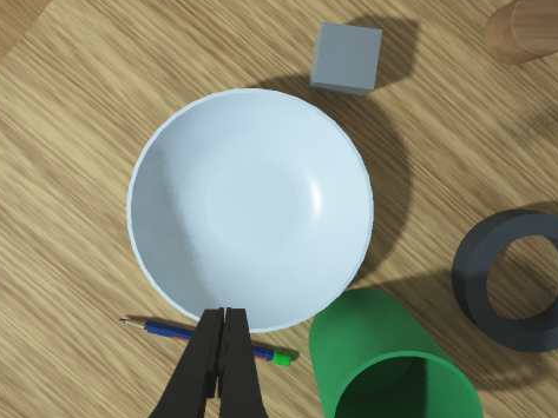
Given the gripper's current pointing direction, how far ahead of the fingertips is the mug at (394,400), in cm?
17.5 centimeters.

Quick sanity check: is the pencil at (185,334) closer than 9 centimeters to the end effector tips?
No.

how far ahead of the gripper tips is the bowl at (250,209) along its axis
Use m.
0.200 meters.

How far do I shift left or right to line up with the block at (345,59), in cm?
Right by 7.5 centimeters.

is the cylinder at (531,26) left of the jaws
No.

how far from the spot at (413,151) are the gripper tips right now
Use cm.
25.1 centimeters.

